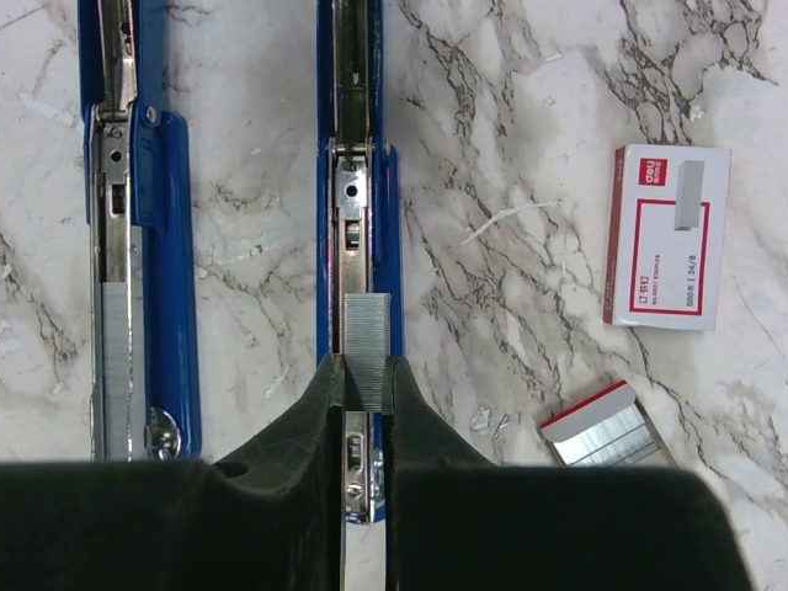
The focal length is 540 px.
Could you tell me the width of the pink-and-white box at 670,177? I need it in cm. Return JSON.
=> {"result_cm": 4.1}
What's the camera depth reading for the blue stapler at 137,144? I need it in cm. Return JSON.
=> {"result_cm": 19.3}
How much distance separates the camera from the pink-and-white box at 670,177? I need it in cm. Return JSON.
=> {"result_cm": 19.8}
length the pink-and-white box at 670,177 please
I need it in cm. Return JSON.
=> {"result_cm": 6.7}
